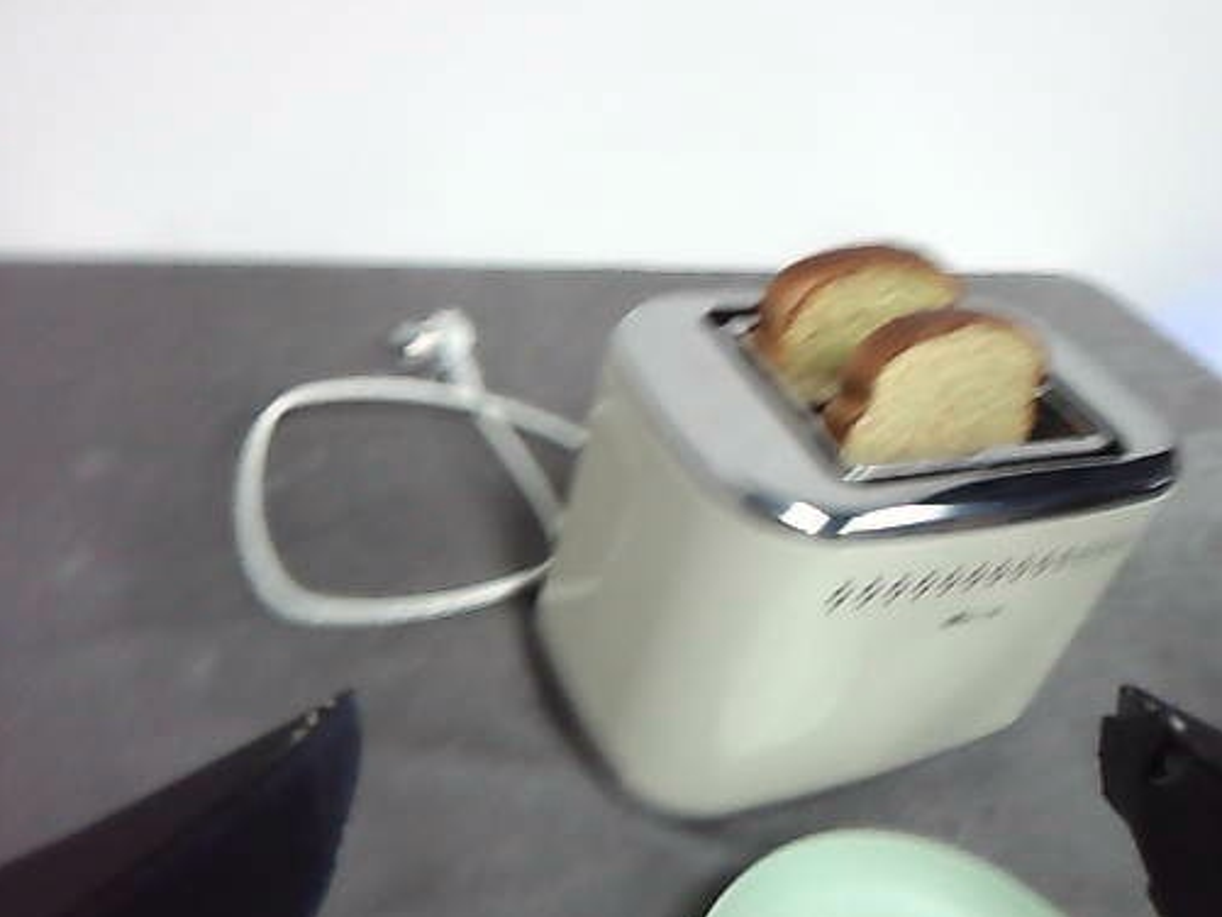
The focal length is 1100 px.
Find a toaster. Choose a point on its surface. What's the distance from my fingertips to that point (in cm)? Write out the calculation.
Where the fingertips would meet: at (737, 727), depth ≈ 13.3 cm
Toaster: at (815, 598), depth ≈ 40.1 cm
Ahead = object depth - fingertip depth = 40.1 - 13.3 = 26.8 cm
Right of the fingertips ≈ 2.8 cm
Down from the fingertips ≈ 0.8 cm
Total distance = sqrt(ahead^2 + right^2 + down^2) = sqrt(26.8^2 + 2.8^2 + 0.8^2) = 27.0 cm
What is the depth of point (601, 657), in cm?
46.8
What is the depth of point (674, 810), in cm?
47.1
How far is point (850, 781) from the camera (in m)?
0.53
